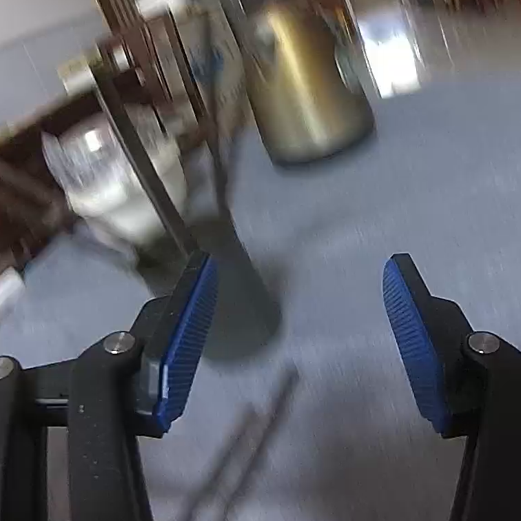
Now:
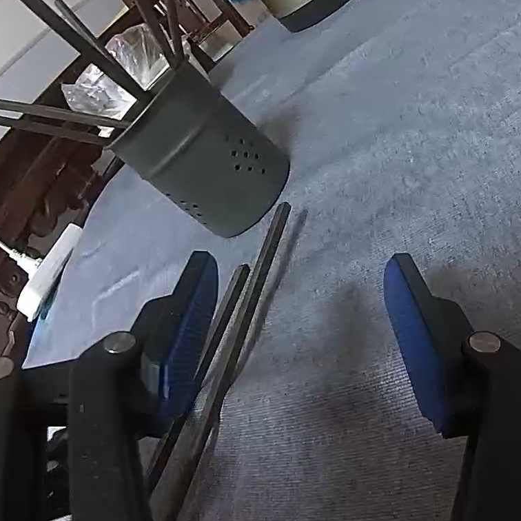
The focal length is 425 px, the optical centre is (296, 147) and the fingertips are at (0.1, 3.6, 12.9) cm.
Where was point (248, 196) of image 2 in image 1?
[236, 327]
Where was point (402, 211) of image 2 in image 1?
[389, 391]
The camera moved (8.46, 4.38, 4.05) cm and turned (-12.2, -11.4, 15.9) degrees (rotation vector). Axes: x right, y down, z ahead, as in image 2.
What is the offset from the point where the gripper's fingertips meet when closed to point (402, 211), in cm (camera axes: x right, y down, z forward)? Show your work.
In image 1: (389, 391)
Lens distortion: too large to triangulate
Depth ≈ 18.3 cm
Right of the camera ≈ 4.7 cm
Down from the camera ≈ 2.9 cm
Offset = (right, down, depth) - fingertips = (4.7, 2.9, 18.3) - (0.1, 3.6, 12.9) = (4.6, -0.7, 5.4) cm
Between the fingers? no
